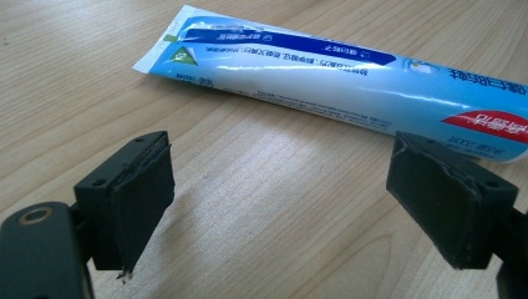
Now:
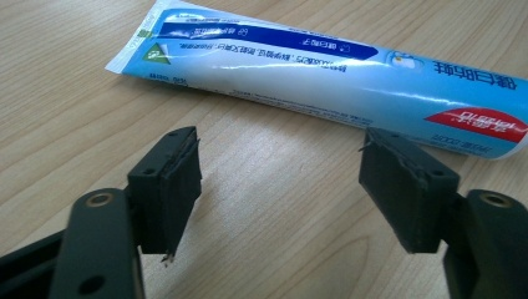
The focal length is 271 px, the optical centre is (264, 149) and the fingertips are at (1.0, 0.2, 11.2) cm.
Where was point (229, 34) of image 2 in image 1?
[254, 39]
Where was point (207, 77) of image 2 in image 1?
[233, 78]
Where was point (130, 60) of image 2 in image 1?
[156, 61]
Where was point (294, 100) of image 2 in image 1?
[316, 101]
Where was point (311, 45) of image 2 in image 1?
[333, 51]
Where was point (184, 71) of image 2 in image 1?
[211, 72]
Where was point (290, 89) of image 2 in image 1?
[314, 90]
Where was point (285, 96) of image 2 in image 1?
[308, 97]
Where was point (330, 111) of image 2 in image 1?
[350, 113]
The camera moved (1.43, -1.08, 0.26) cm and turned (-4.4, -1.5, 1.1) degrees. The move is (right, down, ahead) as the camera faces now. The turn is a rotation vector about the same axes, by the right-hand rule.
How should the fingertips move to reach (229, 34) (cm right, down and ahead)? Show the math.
Same point in image 1: (254, 39)
Lens distortion: small
With the camera's turn undone = (254, 39) rotated by (4.4, 1.5, -1.1) degrees = (258, 14)
Parallax in x = 258 - 229 = 29 px
Pixels from centre = 258 - 264 = -6 px
Depth = (focal length · move right - pixels from centre · move ahead) / parallax = (271 · 1.43 - (-6) · 0.26) / 29 = (387.53 - (-1.56)) / 29 = 389.09 / 29 = 13.4 cm
Right of the camera = (x - centre x) · depth / focal length = (229 - 264) · 13.4 / 271 = -1.7 cm
Down from the camera = (y - centre y) · depth / focal length = (34 - 149) · 13.4 / 271 = -5.7 cm
Offset = (right, down, depth) - fingertips = (-1.7, -5.7, 13.4) - (1.0, 0.2, 11.2) = (-2.7, -5.9, 2.2) cm
Between the fingers? no
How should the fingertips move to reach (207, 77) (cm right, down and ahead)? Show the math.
Same point in image 1: (233, 78)
Lens distortion: small
With the camera's turn undone = (233, 78) rotated by (4.4, 1.5, -1.1) degrees = (238, 56)
Parallax in x = 238 - 207 = 31 px
Pixels from centre = 238 - 264 = -26 px
Depth = (focal length · move right - pixels from centre · move ahead) / parallax = (271 · 1.43 - (-26) · 0.26) / 31 = (387.53 - (-6.76)) / 31 = 394.29 / 31 = 12.7 cm
Right of the camera = (x - centre x) · depth / focal length = (207 - 264) · 12.7 / 271 = -2.7 cm
Down from the camera = (y - centre y) · depth / focal length = (77 - 149) · 12.7 / 271 = -3.4 cm
Offset = (right, down, depth) - fingertips = (-2.7, -3.4, 12.7) - (1.0, 0.2, 11.2) = (-3.7, -3.6, 1.5) cm
Between the fingers? no
